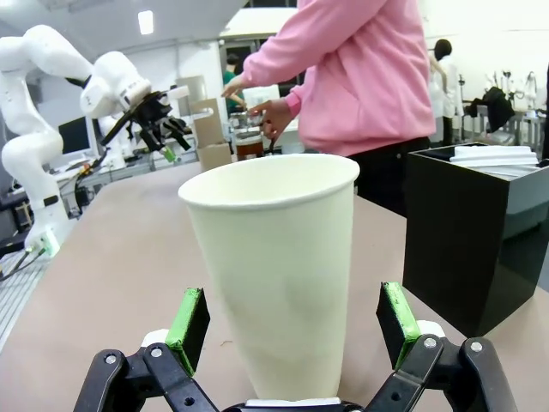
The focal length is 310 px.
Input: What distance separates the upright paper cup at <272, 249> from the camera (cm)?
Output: 12.2 cm or so.
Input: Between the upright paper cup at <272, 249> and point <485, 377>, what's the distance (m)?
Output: I get 0.091 m.
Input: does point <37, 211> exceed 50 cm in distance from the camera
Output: yes
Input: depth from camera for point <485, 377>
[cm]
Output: Estimated at 7.2 cm.
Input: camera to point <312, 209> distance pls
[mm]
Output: That's 119 mm.
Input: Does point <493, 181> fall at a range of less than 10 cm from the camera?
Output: no
